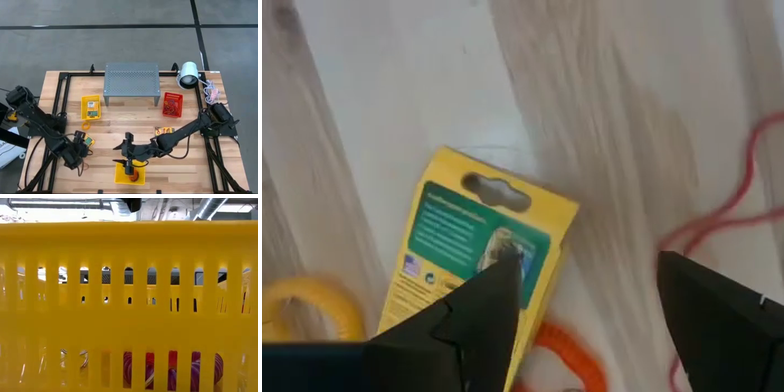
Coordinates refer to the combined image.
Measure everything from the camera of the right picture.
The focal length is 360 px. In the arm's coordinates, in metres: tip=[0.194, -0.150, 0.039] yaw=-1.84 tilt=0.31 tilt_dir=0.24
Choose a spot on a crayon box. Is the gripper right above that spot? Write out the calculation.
Crayon box: pixel (474, 256)
Spot straight below the gripper: (602, 239)
Offset right in the picture: about -0.053 m
Offset up in the picture: about -0.005 m
Picture right, in the arm's axes = (cos(yaw), sin(yaw)) = (cos(-1.84), sin(-1.84)) = (-0.266, -0.964)
Picture up, in the arm's axes = (-sin(yaw), cos(yaw)) = (0.964, -0.266)
Move = offset right * picture right + offset up * picture up = -0.053 * (-0.266, -0.964) + (-0.005) * (0.964, -0.266) = (0.009, 0.052) m
Goal = tip + move = (0.194, -0.150) + (0.009, 0.052) = (0.203, -0.098) m
Distance to move = sqrt(0.009^2 + 0.052^2) = 0.053 m
Lined up (within 0.02 m)? 0.053 >= 0.02, so no
